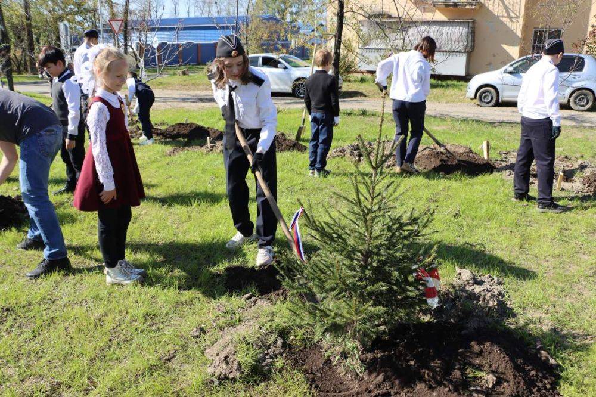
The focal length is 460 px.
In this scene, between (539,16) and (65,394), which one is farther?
(539,16)

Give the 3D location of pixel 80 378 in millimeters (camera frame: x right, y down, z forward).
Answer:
(-1356, 1119, 2854)

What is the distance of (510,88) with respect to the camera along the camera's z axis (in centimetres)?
1523

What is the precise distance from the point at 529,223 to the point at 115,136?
4440 mm

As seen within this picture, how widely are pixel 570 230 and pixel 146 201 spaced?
16.6ft

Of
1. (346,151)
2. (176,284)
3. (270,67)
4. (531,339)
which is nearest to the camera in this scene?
(531,339)

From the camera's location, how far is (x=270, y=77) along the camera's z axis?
60.7 ft

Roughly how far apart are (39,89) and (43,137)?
2067cm

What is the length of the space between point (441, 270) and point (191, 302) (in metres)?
2.15

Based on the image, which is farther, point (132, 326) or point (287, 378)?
point (132, 326)

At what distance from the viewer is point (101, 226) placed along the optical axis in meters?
3.75

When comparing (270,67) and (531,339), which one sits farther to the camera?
(270,67)

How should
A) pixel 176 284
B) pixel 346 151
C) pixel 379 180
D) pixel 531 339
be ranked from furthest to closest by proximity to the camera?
pixel 346 151 → pixel 176 284 → pixel 531 339 → pixel 379 180

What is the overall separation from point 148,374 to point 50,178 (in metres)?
5.29

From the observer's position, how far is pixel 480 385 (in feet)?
8.45

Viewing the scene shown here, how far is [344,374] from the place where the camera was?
282 cm

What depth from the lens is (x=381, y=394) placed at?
261 cm

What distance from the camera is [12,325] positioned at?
341 cm

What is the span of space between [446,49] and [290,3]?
757 centimetres

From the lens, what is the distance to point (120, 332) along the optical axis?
3316 mm

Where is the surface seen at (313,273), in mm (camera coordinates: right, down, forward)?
(93, 442, 2707)

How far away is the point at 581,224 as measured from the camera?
5.13 m

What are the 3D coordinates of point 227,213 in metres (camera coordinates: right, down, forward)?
(-0.84, 0.18, 5.48)
